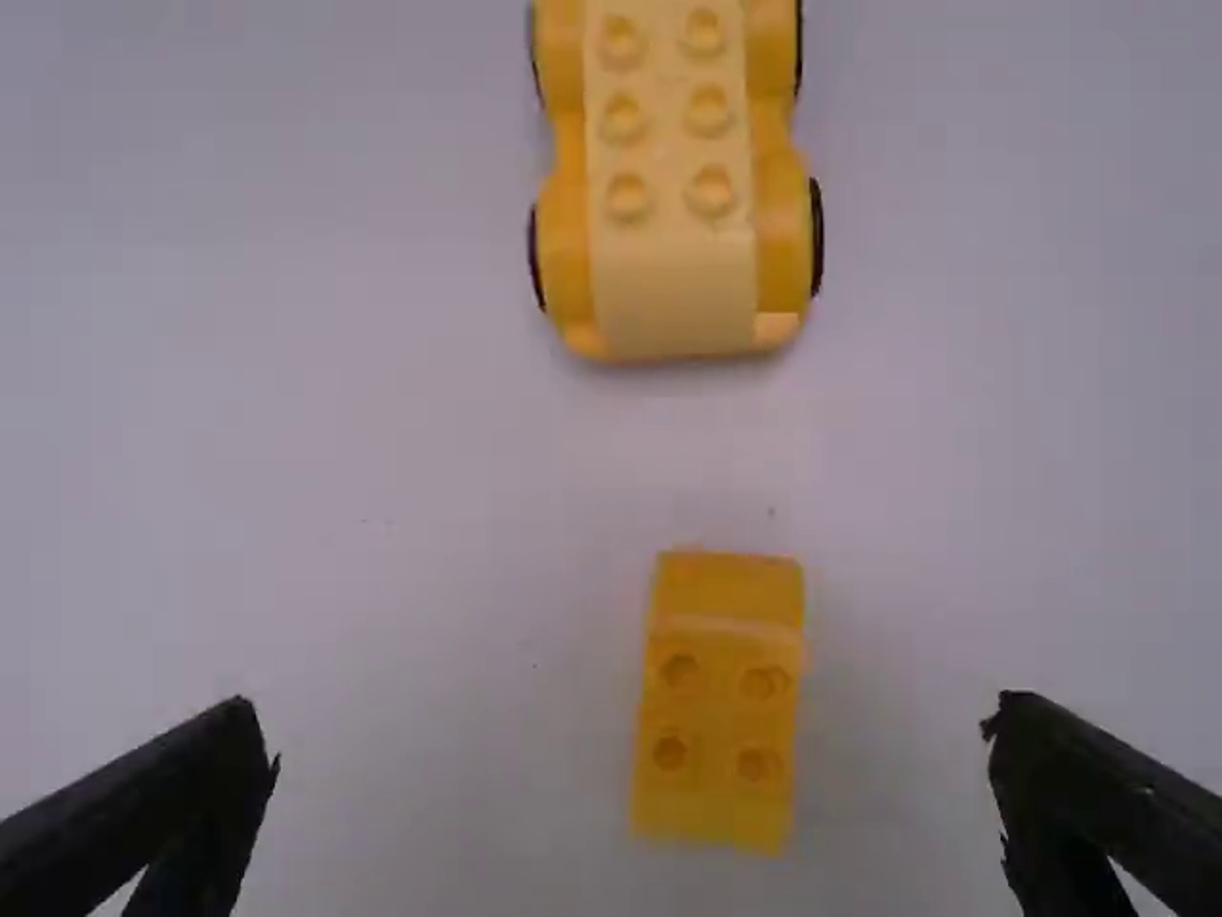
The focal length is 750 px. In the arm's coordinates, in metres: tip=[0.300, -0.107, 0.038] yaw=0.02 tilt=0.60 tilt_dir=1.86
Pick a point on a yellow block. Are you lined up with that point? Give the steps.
Yellow block: at (722, 644)
Where the gripper would land if it went straight down: (678, 671)
Offset right in the picture: about 0.009 m
Offset up in the picture: about 0.006 m
Picture right, in the arm's axes = (cos(yaw), sin(yaw)) = (cos(0.02), sin(0.02)) = (1.000, 0.020)
Picture up, in the arm's axes = (-sin(yaw), cos(yaw)) = (-0.020, 1.000)
Move = offset right * picture right + offset up * picture up = 0.009 * (1.000, 0.020) + 0.006 * (-0.020, 1.000) = (0.009, 0.006) m
New position = tip + move = (0.300, -0.107) + (0.009, 0.006) = (0.309, -0.101) m
Distance to move = sqrt(0.009^2 + 0.006^2) = 0.011 m
Lined up (within 0.02 m)? 0.011 < 0.02, so yes
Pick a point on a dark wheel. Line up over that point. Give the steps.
Dark wheel: at (816, 195)
Where the gripper would land if it went straight down: (678, 671)
Offset right in the picture: about 0.030 m
Offset up in the picture: about 0.095 m
Picture right, in the arm's axes = (cos(yaw), sin(yaw)) = (cos(0.02), sin(0.02)) = (1.000, 0.020)
Picture up, in the arm's axes = (-sin(yaw), cos(yaw)) = (-0.020, 1.000)
Move = offset right * picture right + offset up * picture up = 0.030 * (1.000, 0.020) + 0.095 * (-0.020, 1.000) = (0.028, 0.096) m
New position = tip + move = (0.300, -0.107) + (0.028, 0.096) = (0.328, -0.011) m
Distance to move = sqrt(0.028^2 + 0.096^2) = 0.100 m
Lined up to begin with (within 0.02 m)? 0.100 >= 0.02, so no
